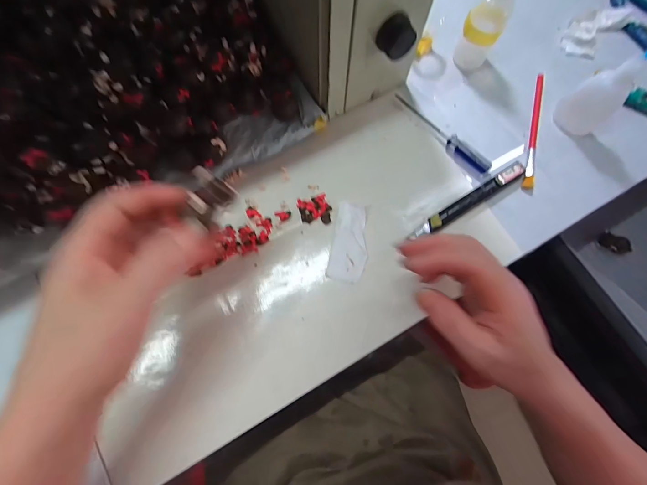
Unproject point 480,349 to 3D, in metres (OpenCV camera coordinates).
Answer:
(0.106, 0.072, 0.213)

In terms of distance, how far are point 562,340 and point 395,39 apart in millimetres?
437

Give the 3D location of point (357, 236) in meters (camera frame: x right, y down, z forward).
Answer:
(0.032, -0.006, 0.305)

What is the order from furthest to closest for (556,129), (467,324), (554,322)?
(554,322) → (556,129) → (467,324)

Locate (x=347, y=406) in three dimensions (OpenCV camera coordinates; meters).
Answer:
(0.027, 0.184, 0.357)

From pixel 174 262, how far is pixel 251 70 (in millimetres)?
225

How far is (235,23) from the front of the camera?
318mm

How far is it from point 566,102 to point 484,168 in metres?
0.113

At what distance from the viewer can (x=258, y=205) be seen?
318mm

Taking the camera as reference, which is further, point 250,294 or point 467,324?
point 250,294

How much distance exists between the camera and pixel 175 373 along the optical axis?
277 millimetres

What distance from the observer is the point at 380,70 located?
0.332 m

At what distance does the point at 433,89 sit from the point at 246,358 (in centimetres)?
34.3

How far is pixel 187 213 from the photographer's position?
208 mm

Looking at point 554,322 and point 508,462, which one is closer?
point 508,462

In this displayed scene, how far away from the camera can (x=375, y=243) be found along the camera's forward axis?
0.999 ft

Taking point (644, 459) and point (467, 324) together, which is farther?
point (644, 459)

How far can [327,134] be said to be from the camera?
0.343m

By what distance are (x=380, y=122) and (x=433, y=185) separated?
90mm

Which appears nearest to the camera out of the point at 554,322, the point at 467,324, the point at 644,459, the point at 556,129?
the point at 467,324

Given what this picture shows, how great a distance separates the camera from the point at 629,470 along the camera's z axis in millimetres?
240

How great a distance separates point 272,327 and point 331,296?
59 millimetres

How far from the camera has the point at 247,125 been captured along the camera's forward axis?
12.94 inches
